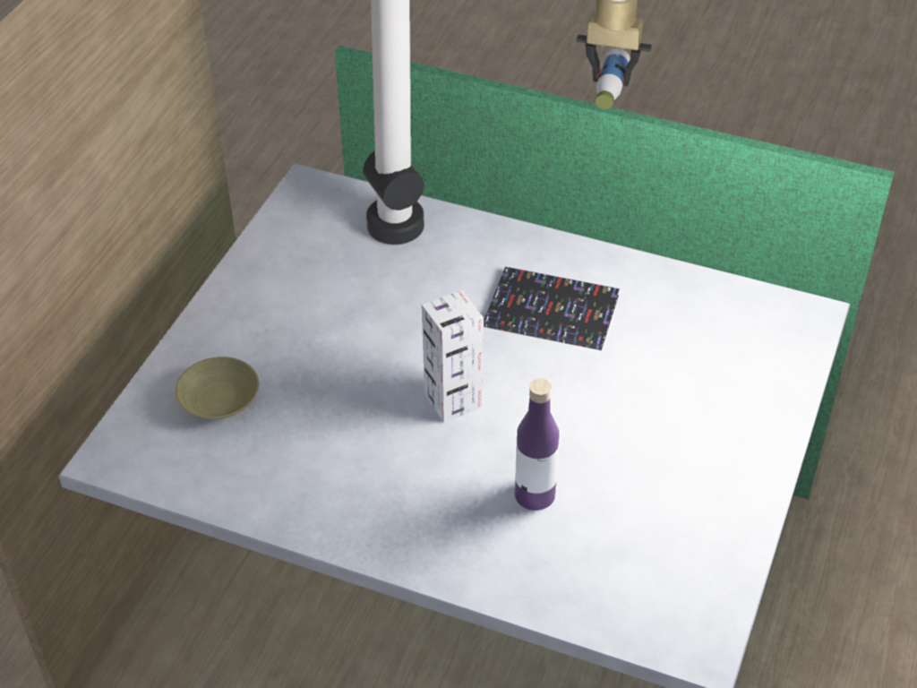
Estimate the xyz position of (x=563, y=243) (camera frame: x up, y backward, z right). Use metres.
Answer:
(0.173, -2.532, 0.180)

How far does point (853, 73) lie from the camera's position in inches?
164.21

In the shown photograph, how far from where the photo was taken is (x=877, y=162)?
3.889 metres

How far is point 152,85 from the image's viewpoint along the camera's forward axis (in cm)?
244.8

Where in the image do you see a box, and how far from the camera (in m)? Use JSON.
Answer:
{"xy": [452, 356], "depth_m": 2.152}

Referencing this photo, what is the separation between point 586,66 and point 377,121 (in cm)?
193.3

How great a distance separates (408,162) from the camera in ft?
8.029

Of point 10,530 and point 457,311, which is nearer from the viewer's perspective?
point 457,311

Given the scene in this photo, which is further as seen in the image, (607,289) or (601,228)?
(601,228)

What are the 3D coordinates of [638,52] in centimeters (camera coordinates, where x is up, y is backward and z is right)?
(49.4, -250.4, 30.6)

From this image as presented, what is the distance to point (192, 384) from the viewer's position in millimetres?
2287

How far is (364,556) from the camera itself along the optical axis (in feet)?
6.798

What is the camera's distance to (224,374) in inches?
90.79

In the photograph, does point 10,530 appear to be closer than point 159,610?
Yes

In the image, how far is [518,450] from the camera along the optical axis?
2.060 meters

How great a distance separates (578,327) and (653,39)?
214.0cm

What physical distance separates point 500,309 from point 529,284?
0.077 metres

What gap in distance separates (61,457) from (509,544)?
848 millimetres
